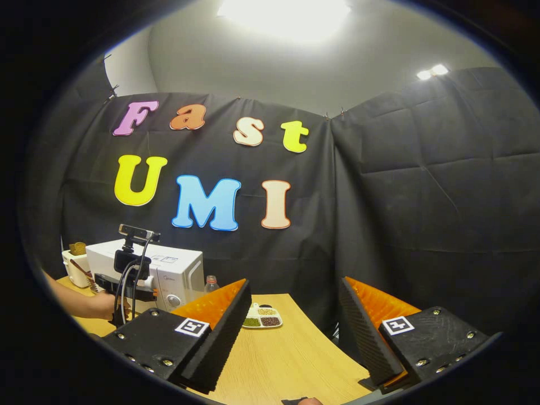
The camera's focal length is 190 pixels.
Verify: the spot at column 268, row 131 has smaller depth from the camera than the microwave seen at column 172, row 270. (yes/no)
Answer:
No
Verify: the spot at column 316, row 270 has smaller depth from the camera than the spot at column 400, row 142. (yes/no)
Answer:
No
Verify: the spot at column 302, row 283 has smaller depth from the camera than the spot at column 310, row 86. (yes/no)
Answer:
Yes
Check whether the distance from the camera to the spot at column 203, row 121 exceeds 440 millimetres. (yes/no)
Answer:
Yes
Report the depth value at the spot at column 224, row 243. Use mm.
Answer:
About 892 millimetres
